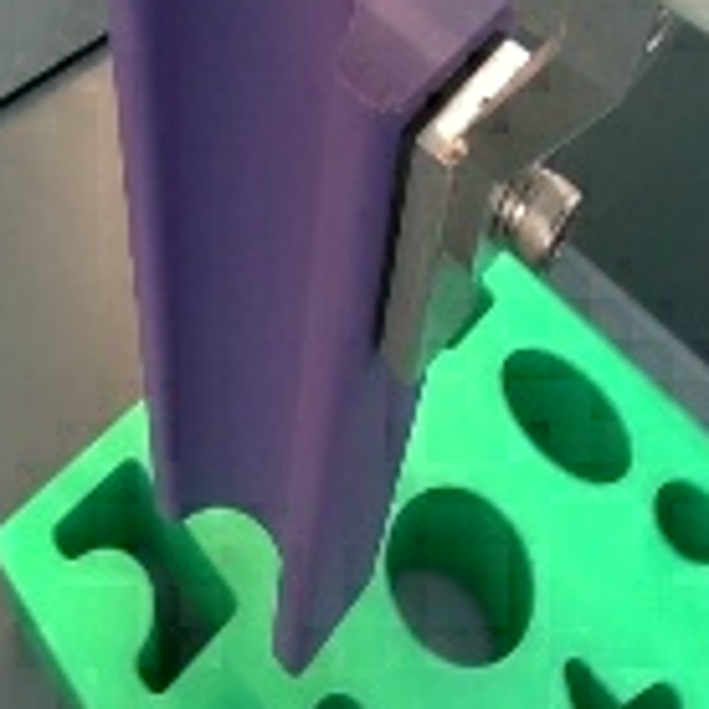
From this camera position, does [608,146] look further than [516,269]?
Yes

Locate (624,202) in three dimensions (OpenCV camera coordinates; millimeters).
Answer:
(133, -57, 418)

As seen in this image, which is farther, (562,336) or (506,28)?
(562,336)

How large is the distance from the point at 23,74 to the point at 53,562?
266 mm

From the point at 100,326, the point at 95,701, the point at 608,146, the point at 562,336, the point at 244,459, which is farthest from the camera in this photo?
the point at 608,146

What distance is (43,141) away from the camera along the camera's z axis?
1.426 feet

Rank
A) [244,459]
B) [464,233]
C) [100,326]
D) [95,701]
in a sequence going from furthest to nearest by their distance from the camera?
[100,326]
[95,701]
[244,459]
[464,233]

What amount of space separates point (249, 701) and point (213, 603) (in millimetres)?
44

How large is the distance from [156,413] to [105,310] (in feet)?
0.692

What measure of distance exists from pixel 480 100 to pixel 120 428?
22.5cm

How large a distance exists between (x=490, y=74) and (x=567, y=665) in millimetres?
214

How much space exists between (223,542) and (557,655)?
117 mm

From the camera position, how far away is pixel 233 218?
156 mm

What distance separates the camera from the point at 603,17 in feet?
0.309

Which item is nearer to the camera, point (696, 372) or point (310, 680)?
point (310, 680)

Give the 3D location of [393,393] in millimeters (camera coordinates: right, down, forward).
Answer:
(7, 5, 153)

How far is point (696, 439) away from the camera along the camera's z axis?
1.097 feet

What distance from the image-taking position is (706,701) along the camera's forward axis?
28.3 cm

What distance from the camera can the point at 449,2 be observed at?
0.111 metres

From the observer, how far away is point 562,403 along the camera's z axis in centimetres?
35.7

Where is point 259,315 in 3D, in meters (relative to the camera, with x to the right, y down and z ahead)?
(-0.020, -0.006, 0.169)

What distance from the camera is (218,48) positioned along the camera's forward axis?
136 millimetres

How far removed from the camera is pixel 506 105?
0.102 m
